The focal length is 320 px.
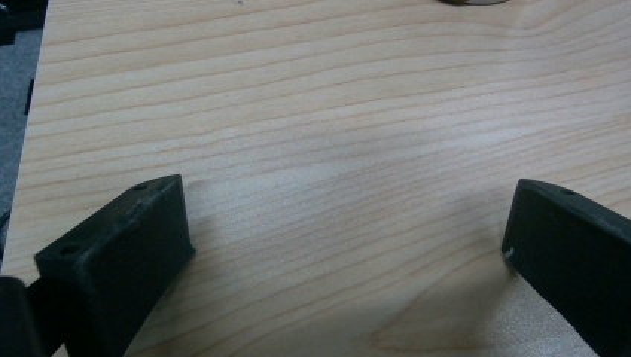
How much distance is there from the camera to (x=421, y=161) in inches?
4.37

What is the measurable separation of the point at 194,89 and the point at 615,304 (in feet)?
0.434

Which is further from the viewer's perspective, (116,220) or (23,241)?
(23,241)

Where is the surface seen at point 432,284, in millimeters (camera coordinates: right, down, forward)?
(34, 31, 94)

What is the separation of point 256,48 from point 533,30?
0.118 meters

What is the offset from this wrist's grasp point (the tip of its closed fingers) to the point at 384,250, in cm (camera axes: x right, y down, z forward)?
(1.1, 1.4, -1.6)

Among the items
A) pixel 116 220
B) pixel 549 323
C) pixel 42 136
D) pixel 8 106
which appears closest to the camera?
pixel 116 220

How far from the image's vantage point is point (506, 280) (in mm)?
94

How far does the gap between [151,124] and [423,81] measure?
4.07 inches

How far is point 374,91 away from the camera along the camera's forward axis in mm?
123

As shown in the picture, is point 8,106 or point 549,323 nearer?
point 549,323

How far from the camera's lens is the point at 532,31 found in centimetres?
13.7

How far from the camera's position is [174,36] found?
13.4 centimetres

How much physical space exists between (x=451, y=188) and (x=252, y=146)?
69mm

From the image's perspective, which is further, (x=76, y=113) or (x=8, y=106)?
(x=8, y=106)

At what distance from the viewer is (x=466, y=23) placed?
0.455 ft

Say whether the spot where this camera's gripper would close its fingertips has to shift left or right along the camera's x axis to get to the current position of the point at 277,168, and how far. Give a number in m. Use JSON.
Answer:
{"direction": "left", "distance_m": 0.022}

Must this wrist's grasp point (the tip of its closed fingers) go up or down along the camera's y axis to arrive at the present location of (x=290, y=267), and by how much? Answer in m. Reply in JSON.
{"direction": "down", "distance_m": 0.019}

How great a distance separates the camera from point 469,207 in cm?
10.4

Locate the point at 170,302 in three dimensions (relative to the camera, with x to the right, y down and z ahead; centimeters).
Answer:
(-4.1, 3.5, 9.1)

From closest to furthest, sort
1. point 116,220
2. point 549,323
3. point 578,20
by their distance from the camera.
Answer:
point 116,220 → point 549,323 → point 578,20

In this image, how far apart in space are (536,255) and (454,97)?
0.221 feet

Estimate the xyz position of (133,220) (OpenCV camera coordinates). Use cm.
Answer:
(-3.6, 0.8, 6.3)

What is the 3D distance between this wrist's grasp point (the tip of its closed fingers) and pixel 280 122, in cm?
3.6

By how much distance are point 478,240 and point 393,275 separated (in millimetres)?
29

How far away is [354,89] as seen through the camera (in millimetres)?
123

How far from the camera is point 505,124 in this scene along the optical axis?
0.117 meters
